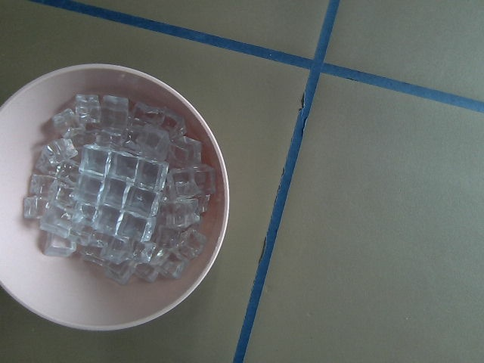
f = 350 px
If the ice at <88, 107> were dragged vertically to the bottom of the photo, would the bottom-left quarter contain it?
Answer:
yes
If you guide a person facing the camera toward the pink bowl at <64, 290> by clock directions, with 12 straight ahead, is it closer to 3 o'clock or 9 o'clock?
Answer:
3 o'clock
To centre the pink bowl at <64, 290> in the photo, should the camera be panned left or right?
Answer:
left
